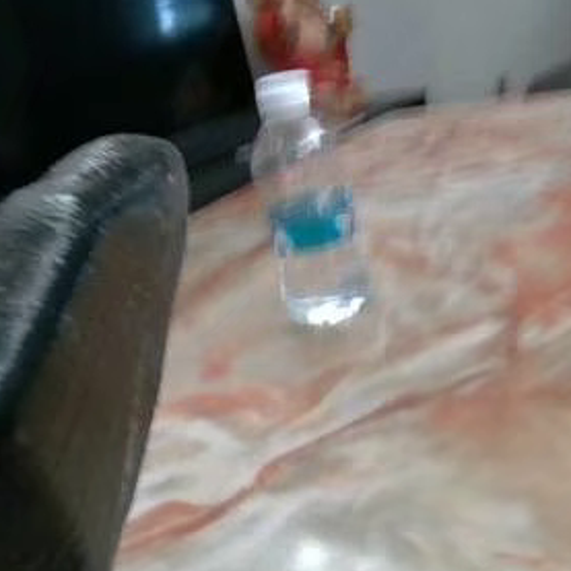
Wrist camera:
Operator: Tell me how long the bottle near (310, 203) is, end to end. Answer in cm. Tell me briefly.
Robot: The estimated length of the bottle near (310, 203) is 14.4 centimeters.
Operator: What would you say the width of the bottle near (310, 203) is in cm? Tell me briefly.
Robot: The width of the bottle near (310, 203) is 4.5 centimeters.
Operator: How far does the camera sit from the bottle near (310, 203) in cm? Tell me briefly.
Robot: Along the camera's viewing axis, the bottle near (310, 203) is 46.0 centimeters out.
